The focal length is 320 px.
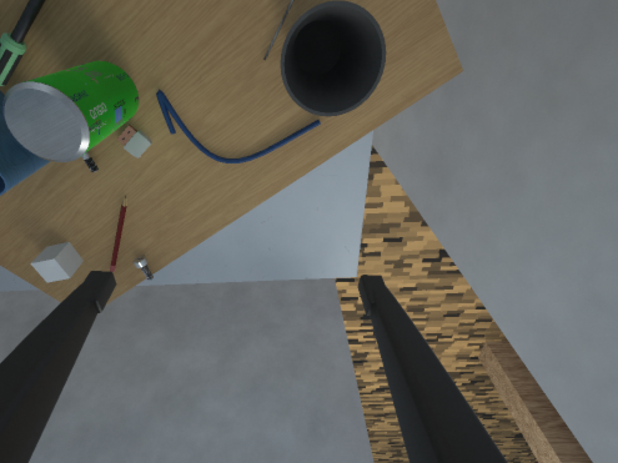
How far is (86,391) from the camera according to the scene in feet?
1.953

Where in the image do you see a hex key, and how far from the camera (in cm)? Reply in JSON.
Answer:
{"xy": [285, 15], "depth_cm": 30.4}

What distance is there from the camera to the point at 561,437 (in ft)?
5.837

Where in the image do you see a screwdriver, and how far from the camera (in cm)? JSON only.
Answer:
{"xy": [14, 41], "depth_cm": 27.6}

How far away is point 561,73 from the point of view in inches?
13.52

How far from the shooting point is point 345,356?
67.9 centimetres

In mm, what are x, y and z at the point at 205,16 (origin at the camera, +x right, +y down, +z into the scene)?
(-105, -215, 298)

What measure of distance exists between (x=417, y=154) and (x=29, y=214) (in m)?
0.698

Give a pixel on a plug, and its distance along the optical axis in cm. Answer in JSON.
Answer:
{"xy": [134, 141], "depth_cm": 35.6}

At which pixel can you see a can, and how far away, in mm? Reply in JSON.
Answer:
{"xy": [70, 109], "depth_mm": 226}

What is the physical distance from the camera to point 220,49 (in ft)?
1.039

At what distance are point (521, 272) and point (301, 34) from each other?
381mm

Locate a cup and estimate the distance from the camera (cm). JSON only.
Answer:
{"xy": [332, 58], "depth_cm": 33.1}

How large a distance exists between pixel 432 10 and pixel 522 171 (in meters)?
0.216

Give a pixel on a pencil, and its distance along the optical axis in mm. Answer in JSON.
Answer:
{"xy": [119, 235], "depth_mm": 433}

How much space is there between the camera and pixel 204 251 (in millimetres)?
473

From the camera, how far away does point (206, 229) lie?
449 mm

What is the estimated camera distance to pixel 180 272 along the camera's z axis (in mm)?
494

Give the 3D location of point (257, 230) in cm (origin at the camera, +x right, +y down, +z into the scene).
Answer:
(-7.8, -0.3, 45.8)

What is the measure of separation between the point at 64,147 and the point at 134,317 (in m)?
0.609
